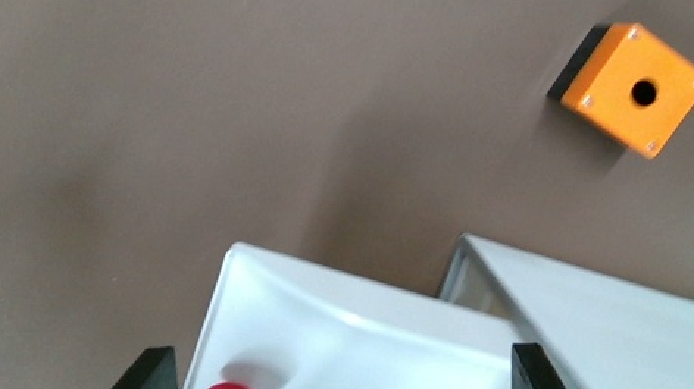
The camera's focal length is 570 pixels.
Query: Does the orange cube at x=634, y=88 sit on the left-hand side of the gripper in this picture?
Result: no
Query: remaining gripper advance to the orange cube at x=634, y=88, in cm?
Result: 27.5 cm
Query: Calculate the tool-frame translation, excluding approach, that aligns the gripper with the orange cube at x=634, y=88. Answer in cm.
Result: 20.6 cm right and 7.4 cm up
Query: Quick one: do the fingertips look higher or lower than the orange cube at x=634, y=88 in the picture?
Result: lower
